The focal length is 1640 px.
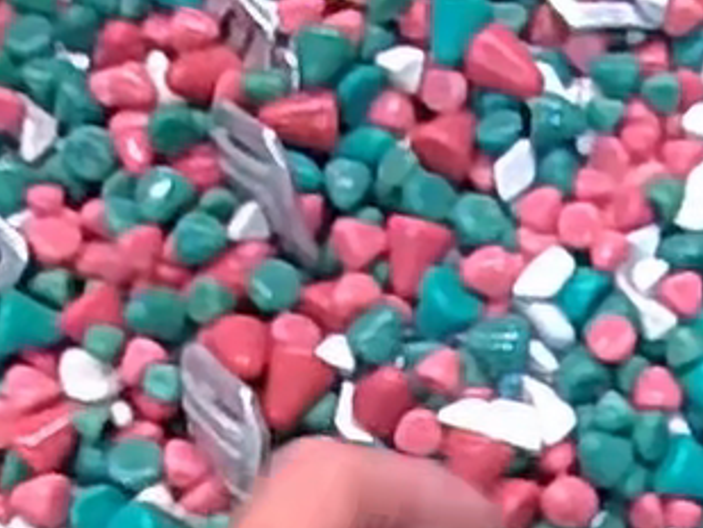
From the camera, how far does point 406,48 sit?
36.6 cm

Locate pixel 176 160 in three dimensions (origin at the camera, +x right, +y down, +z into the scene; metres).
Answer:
(-0.038, -0.023, 0.377)

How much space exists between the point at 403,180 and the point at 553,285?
0.040 meters

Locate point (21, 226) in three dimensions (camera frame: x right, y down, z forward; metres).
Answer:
(-0.072, -0.008, 0.380)

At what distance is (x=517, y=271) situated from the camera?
352 mm

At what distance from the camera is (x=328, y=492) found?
0.298 metres

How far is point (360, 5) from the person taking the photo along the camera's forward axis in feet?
1.212

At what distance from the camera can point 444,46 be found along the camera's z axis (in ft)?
1.182

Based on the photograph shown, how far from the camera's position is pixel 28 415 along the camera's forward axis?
368 millimetres

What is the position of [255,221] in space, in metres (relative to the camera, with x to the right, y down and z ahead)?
(-0.020, -0.009, 0.369)

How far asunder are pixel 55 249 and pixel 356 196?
2.67 inches

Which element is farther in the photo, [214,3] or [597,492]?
[214,3]

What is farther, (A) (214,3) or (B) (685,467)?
(A) (214,3)

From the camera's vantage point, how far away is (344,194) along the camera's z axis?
36.3 cm

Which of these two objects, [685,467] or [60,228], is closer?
[685,467]

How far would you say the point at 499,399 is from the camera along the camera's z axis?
34.5cm

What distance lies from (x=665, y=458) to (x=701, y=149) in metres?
0.068

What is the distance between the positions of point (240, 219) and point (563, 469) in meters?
0.090

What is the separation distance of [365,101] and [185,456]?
87 millimetres

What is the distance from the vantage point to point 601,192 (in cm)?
35.5

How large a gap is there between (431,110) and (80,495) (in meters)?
0.112
